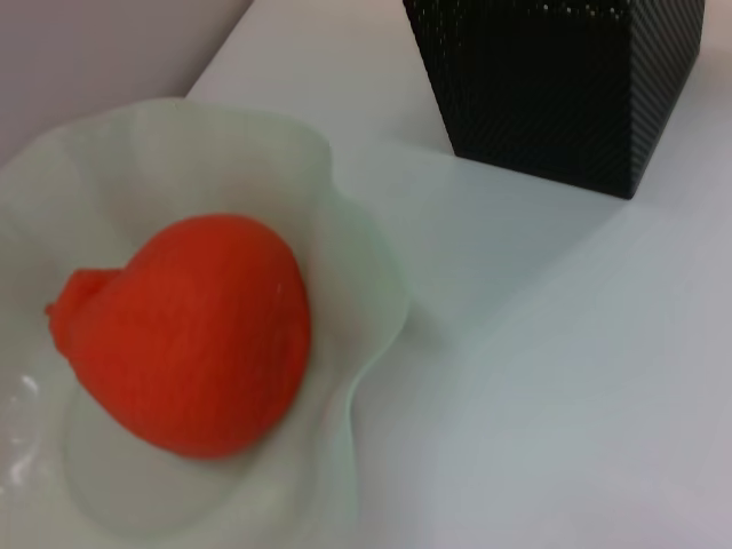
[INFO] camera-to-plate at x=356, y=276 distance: 9.0 inches
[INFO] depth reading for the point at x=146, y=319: 8.1 inches
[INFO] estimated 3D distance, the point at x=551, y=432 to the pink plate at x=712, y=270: Not in view
